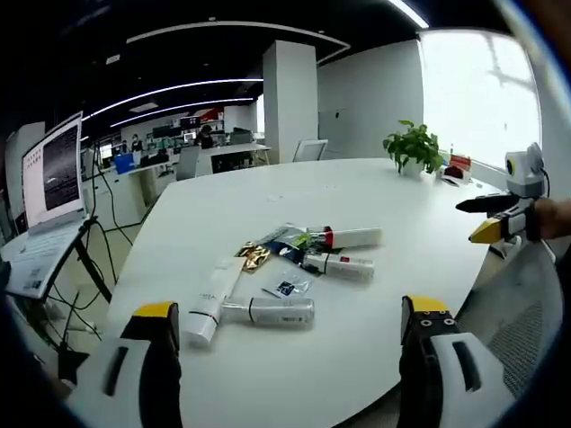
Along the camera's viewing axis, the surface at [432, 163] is 0.817 meters out.
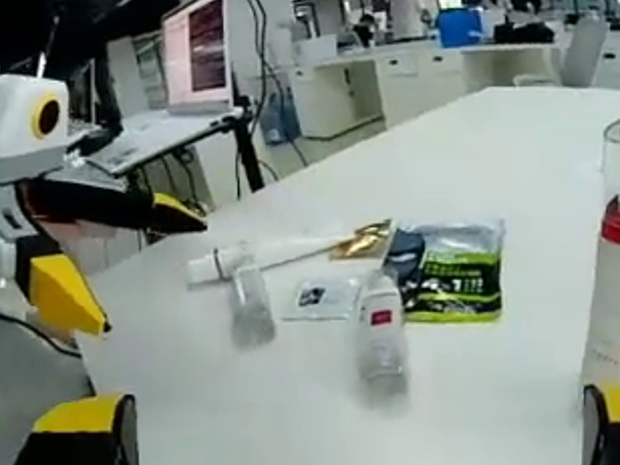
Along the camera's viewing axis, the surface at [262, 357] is 0.340 meters out.
